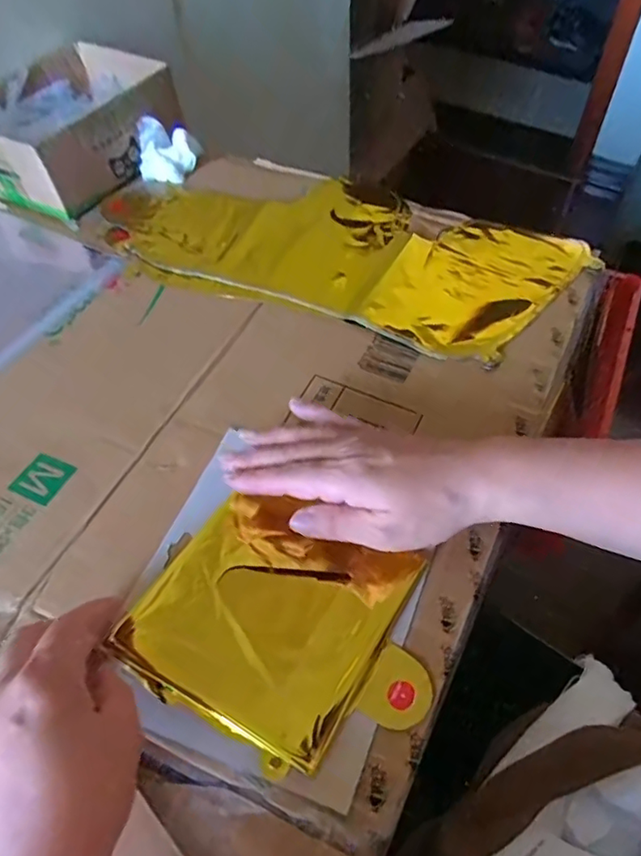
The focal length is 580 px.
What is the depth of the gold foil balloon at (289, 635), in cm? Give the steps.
Edges: (175, 552), (422, 720)
Real size ≈ 17.6 cm
Size in pixels = √((422 − 175)² + (720 − 552)²) = 299 px
Depth = focal length × real size / size in pixels = 580 × 17.6 / 299 = 34.1 cm
